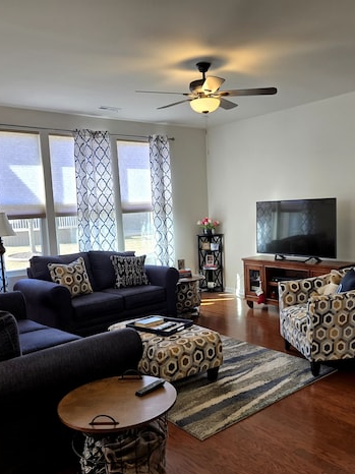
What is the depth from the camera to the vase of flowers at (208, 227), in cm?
667.2
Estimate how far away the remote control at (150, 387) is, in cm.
211.7
